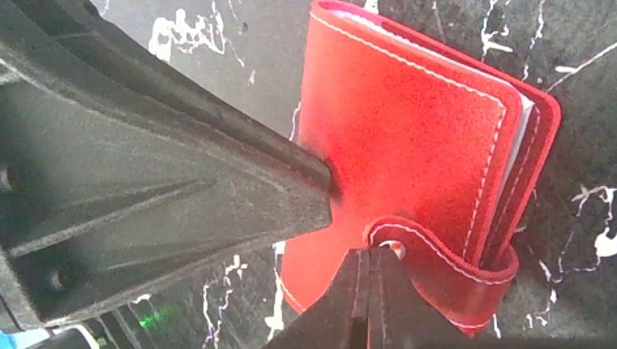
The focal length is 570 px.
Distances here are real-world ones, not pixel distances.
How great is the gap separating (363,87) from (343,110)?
1.0cm

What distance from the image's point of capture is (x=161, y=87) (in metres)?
0.157

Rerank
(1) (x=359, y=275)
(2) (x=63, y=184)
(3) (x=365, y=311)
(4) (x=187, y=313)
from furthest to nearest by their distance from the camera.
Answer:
(4) (x=187, y=313), (2) (x=63, y=184), (1) (x=359, y=275), (3) (x=365, y=311)

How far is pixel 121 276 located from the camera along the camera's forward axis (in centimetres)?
15.5

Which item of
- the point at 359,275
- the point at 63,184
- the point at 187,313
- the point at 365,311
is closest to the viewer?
the point at 365,311

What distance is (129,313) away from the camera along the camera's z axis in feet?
1.313

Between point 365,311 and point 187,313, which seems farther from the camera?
point 187,313

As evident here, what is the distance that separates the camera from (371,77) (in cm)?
14.6

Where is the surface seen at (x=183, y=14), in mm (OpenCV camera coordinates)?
(-51, -66, 242)

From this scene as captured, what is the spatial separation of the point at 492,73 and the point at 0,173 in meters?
0.117

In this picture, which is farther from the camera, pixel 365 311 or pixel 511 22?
pixel 511 22

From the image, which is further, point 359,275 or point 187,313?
point 187,313

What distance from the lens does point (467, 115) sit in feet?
0.407

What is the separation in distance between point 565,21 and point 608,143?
0.029 metres

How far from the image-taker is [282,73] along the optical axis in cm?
20.3

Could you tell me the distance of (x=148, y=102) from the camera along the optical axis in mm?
140

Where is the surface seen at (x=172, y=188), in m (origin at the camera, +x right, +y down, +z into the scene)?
(-0.034, 0.004, 0.148)

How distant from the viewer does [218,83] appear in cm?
23.6

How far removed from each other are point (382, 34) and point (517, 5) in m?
0.034

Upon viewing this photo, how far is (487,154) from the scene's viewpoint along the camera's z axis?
4.83 inches

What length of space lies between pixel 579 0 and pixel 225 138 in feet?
0.298

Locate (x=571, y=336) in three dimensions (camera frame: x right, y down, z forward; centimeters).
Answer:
(6.9, 4.3, 14.0)

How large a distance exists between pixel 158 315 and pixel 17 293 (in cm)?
22.7
